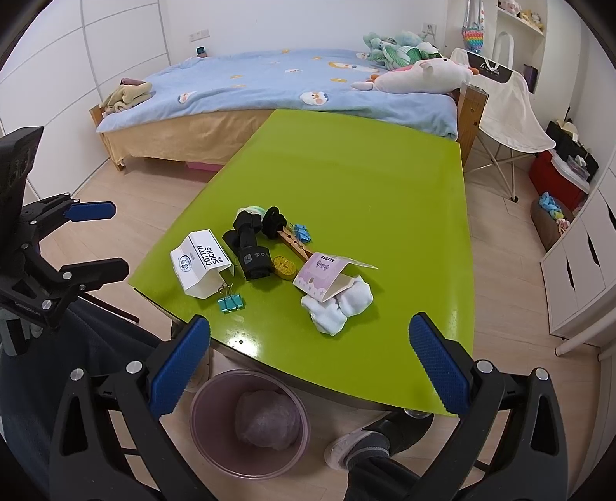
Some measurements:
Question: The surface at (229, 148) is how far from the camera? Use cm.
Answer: 78.5 cm

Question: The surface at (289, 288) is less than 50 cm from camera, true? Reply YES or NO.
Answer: YES

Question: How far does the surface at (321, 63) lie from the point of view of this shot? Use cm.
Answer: 99.4 cm

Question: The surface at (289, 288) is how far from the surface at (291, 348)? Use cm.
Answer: 6.8 cm

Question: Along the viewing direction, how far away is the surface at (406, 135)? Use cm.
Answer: 47.6 cm

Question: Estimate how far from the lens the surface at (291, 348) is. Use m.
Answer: 0.224 m

